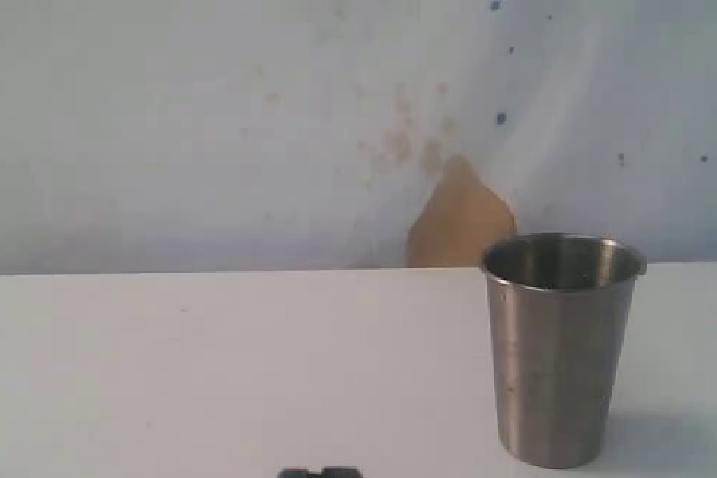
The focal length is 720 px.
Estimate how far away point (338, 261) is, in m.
0.778
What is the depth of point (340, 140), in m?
0.716
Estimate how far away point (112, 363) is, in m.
0.588
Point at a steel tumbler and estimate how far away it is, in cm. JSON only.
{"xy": [560, 347], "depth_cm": 38.7}
